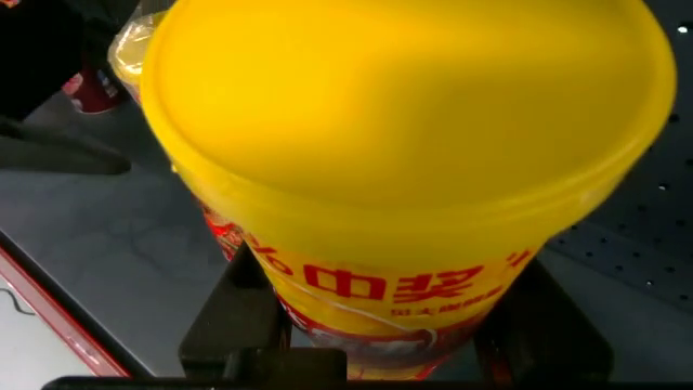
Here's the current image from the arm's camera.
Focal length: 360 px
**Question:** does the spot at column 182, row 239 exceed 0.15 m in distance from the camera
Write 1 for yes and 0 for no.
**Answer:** 1

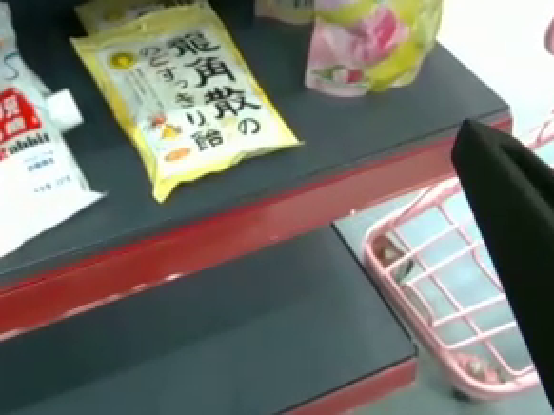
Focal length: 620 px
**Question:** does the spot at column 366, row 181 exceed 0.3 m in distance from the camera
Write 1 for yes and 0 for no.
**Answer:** 1

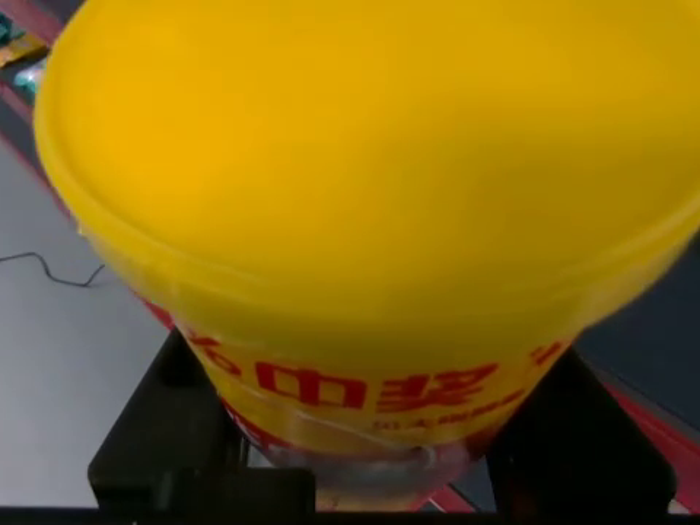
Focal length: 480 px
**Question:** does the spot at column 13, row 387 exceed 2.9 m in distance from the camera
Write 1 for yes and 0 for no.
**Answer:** 0

